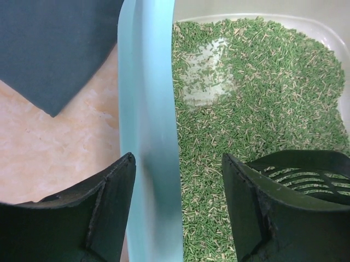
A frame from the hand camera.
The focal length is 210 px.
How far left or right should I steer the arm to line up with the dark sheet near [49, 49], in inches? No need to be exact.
Looks like 6 in left.
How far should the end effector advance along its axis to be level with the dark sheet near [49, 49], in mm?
146 mm along the approach axis.
